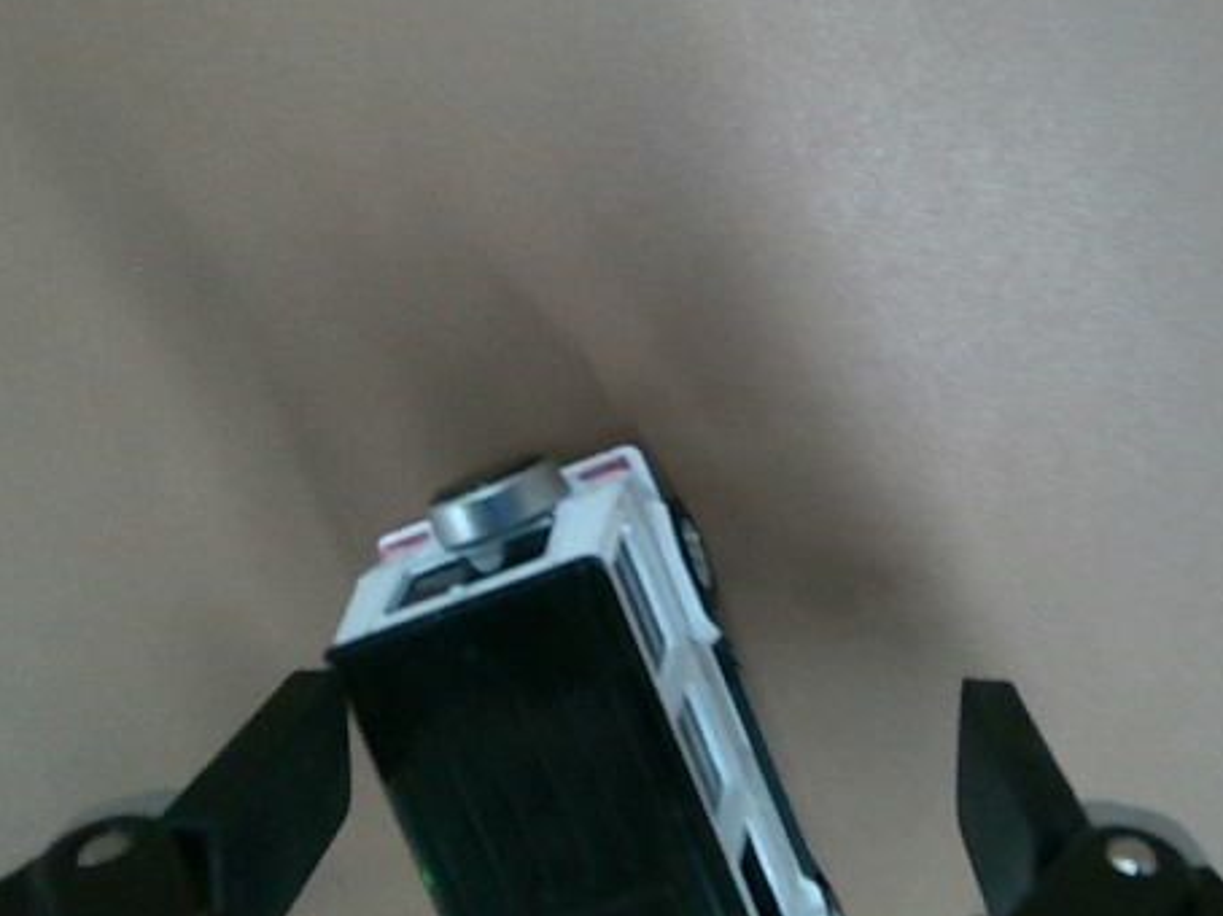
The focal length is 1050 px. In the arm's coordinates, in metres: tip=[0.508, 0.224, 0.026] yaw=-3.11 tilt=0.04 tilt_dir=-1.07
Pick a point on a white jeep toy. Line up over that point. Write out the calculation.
White jeep toy: pixel (569, 753)
Spot straight below the gripper: (662, 704)
Offset right in the picture: about -0.011 m
Offset up in the picture: about 0.005 m, ignoring height (the point only appears below the landing spot because of the viewpoint)
Picture right, in the arm's axes = (cos(yaw), sin(yaw)) = (cos(-3.11), sin(-3.11)) = (-1.000, -0.032)
Picture up, in the arm's axes = (-sin(yaw), cos(yaw)) = (0.032, -1.000)
Move = offset right * picture right + offset up * picture up = -0.011 * (-1.000, -0.032) + 0.005 * (0.032, -1.000) = (0.011, -0.005) m
Target = tip + move = (0.508, 0.224) + (0.011, -0.005) = (0.519, 0.219) m
Length of the move = sqrt(0.011^2 + (-0.005)^2) = 0.012 m
Lined up already (within 0.02 m)? 0.012 < 0.02, so yes
